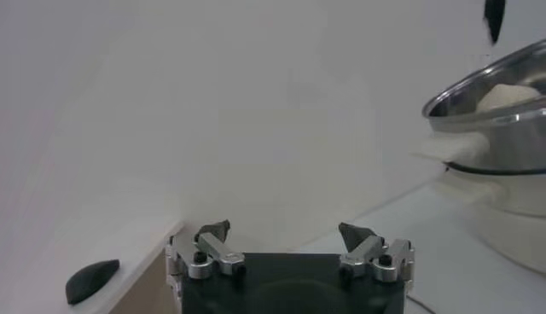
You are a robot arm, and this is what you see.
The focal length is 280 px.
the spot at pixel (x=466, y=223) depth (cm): 48
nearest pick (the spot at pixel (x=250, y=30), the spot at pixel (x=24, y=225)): spot at pixel (x=250, y=30)
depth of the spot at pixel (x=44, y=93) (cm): 60
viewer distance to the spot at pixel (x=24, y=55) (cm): 58
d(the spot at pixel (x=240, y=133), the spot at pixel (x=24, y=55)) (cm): 47
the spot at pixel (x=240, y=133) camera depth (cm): 63
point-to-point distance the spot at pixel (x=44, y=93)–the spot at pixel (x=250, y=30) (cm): 46
